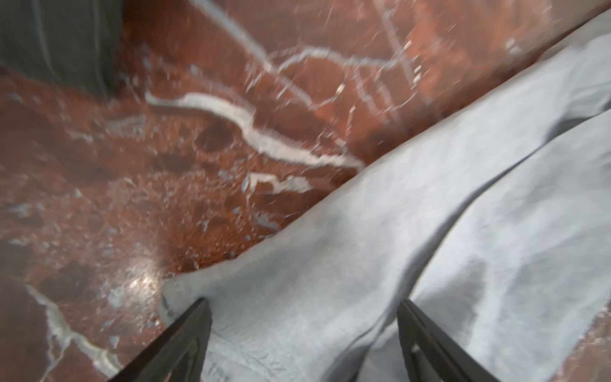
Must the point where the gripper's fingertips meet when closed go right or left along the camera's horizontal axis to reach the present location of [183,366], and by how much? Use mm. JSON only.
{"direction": "left", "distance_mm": 45}

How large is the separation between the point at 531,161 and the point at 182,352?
0.781 ft

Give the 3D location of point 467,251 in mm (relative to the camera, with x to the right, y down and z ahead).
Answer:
(112, 39, 147)

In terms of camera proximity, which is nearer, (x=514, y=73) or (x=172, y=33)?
(x=172, y=33)

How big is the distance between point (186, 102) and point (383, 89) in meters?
0.11

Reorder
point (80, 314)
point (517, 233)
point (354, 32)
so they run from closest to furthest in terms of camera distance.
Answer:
1. point (80, 314)
2. point (354, 32)
3. point (517, 233)

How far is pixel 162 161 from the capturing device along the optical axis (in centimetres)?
9.8

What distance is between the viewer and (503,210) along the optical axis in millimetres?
153

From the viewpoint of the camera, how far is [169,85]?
9.7 cm

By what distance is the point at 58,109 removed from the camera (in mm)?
85

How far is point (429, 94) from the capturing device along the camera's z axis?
147mm

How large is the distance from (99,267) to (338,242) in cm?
11.3

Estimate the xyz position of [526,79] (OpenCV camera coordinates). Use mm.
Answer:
(159, -74, 153)

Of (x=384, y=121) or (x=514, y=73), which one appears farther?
(x=514, y=73)

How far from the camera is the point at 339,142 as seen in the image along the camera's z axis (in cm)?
12.7

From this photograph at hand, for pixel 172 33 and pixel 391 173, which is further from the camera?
pixel 391 173

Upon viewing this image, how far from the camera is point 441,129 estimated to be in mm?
138

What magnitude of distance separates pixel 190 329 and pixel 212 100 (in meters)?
0.09

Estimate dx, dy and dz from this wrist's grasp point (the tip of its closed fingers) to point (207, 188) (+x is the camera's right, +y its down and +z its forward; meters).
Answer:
(-0.047, -0.052, 0.011)

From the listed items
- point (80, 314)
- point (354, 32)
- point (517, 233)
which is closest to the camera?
point (80, 314)

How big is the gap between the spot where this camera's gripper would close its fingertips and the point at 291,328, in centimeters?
3.1

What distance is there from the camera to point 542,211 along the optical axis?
0.16m

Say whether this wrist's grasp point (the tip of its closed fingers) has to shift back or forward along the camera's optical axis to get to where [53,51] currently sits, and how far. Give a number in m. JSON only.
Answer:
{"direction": "back", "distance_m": 0.029}

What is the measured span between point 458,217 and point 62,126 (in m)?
0.22

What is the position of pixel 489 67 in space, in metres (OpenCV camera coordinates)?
(0.143, -0.089, 0.165)

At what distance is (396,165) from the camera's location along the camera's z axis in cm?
13.0

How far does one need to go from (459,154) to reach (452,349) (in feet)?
0.39
